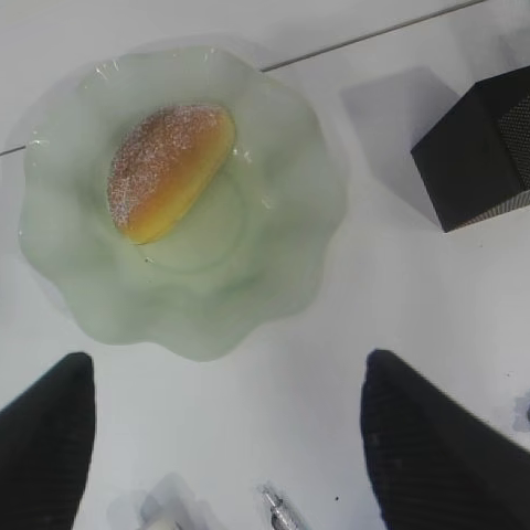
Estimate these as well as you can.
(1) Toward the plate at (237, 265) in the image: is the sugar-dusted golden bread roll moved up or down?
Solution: Down
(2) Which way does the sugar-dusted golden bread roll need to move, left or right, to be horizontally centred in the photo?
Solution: Right
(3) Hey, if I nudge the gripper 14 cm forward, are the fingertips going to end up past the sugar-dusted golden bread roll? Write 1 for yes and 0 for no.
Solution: 0
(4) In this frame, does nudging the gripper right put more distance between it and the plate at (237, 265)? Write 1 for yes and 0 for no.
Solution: 0
